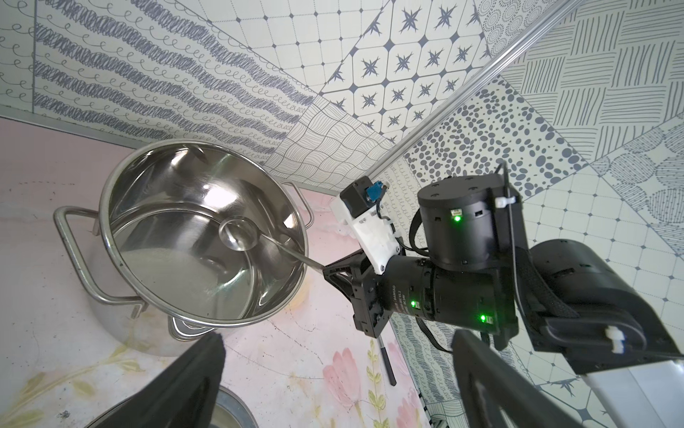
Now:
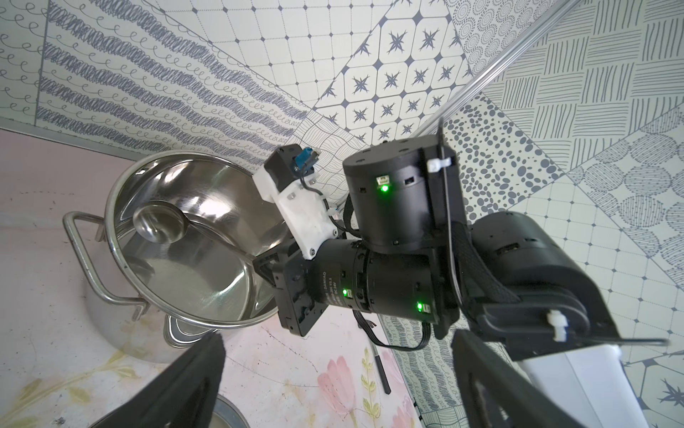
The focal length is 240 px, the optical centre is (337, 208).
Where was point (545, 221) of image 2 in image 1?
[564, 214]
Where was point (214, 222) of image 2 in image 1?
[217, 212]
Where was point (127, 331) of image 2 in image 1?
[131, 324]
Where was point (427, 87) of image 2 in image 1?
[441, 69]
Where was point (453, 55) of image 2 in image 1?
[471, 34]
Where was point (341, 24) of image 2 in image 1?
[350, 1]
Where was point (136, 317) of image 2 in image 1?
[135, 315]
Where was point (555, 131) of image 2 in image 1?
[580, 117]
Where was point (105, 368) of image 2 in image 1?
[109, 361]
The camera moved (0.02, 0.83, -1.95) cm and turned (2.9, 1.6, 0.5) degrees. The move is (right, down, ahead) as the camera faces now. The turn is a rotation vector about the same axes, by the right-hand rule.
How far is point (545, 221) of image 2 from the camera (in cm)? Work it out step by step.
In image 1: (564, 214)
Lens distortion: small
Corrected for the turn = (564, 214) rotated by (-2.9, -1.6, -0.5) degrees = (552, 224)
Parallax in x = 552 − 545 = 7 px, too small to triangulate
Depth ≈ 59.0 cm
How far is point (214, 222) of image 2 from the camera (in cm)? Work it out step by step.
In image 1: (217, 212)
Lens distortion: small
Corrected for the turn = (217, 212) rotated by (-2.9, -1.6, -0.5) degrees = (208, 225)
Parallax in x = 208 − 214 = -6 px, too small to triangulate
Depth ≈ 50.2 cm
